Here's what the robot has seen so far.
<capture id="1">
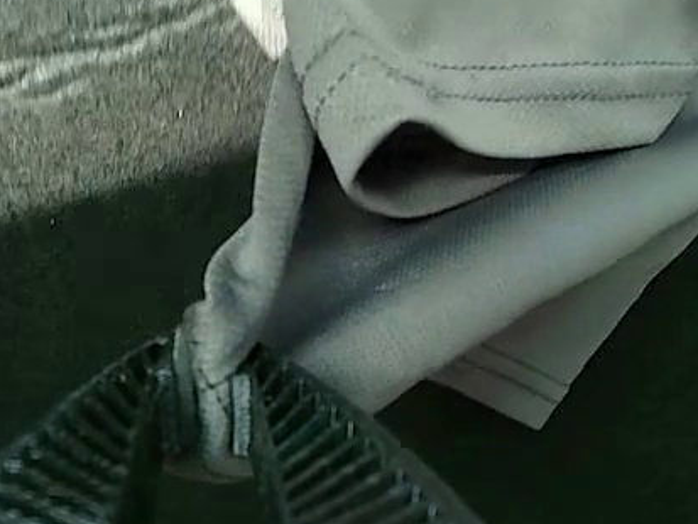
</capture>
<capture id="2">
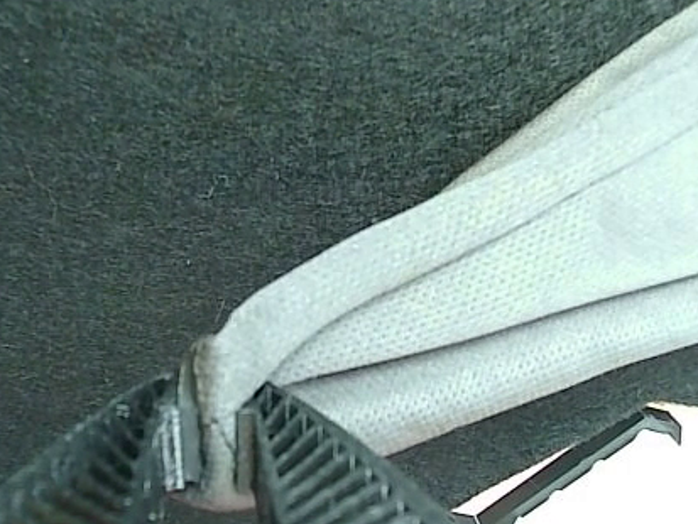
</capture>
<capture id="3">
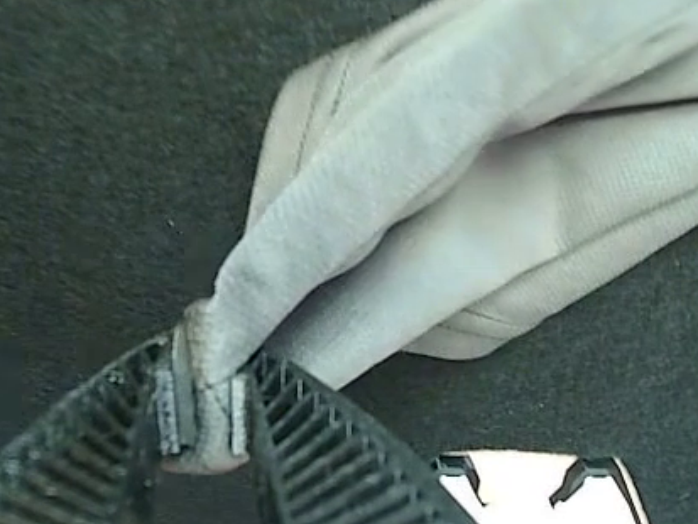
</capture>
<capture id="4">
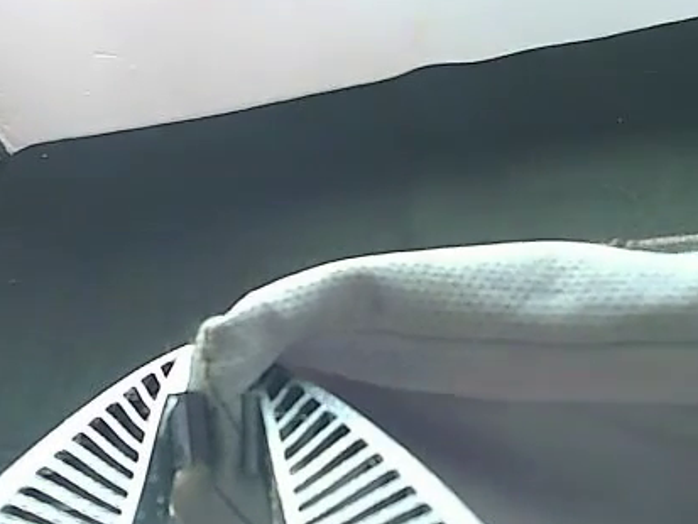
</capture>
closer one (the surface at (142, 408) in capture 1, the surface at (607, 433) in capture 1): The surface at (142, 408) in capture 1
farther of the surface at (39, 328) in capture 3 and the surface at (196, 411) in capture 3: The surface at (39, 328) in capture 3
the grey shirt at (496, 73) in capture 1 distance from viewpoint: 0.164 m
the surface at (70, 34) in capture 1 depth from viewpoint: 0.198 m
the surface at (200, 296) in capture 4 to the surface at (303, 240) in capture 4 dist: 0.084 m
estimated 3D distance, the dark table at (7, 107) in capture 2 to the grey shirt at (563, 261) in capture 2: 0.114 m
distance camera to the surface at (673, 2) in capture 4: 0.567 m
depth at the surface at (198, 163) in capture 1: 0.214 m
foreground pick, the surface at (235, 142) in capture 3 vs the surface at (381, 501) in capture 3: The surface at (381, 501) in capture 3
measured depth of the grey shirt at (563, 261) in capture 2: 0.156 m
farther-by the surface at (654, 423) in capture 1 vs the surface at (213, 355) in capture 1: 0.135 m
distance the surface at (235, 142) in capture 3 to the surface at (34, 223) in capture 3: 0.060 m
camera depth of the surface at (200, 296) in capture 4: 0.543 m
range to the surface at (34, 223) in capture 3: 0.202 m
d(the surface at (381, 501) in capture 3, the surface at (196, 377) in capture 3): 0.046 m
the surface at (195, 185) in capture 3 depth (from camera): 0.203 m
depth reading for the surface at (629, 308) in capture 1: 0.245 m
